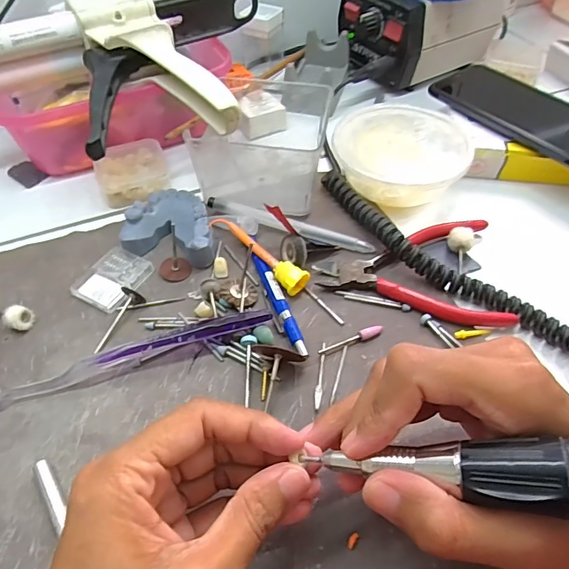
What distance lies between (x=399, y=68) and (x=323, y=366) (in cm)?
32.5

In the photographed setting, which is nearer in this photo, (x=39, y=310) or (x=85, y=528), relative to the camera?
(x=85, y=528)

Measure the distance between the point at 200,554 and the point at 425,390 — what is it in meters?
0.097

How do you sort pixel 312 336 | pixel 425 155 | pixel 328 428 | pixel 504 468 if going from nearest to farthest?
pixel 504 468, pixel 328 428, pixel 312 336, pixel 425 155

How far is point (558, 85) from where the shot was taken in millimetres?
479

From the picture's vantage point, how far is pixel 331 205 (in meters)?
0.357

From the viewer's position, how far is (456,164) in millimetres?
336

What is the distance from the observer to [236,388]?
25.7cm

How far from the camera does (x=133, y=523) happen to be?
15.5 centimetres

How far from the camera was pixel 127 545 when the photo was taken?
15.0 cm

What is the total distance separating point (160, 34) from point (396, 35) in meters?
0.216

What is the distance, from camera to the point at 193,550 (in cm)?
15.7

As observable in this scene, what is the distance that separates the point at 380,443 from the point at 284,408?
0.304ft

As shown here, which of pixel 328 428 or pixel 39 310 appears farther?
pixel 39 310

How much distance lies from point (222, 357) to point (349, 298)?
92mm

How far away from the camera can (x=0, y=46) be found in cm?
31.7

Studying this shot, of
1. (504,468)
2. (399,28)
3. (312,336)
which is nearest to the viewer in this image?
(504,468)

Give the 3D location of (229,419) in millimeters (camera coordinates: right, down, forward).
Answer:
(-22, 54, 180)

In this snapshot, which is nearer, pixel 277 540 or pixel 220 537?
pixel 220 537

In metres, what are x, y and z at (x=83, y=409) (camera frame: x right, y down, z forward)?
(-0.111, 0.069, 0.250)

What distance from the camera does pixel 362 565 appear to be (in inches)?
7.98

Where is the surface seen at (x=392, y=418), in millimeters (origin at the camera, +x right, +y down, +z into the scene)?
(39, 48, 162)

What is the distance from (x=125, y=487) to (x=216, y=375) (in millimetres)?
109
